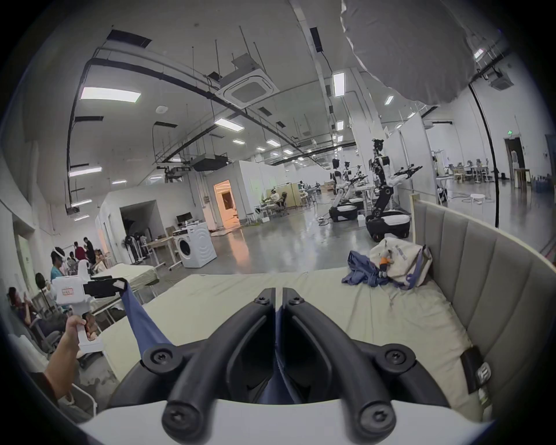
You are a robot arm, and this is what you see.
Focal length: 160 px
Depth-wise, of point (346, 252) and point (327, 168), the nearer is point (346, 252).
The distance from the camera to point (197, 179) is 7.43 m.
The estimated depth of point (336, 237) from the camera is 2.97 m.
The camera's distance to point (213, 249) comes out to 3.41 m.
The depth of point (345, 107) is 4.89 m.
In this image, the depth of point (190, 141) is roughly 4.80 m.
Taking depth into account, point (197, 179) and point (346, 252) are 7.65 m apart.
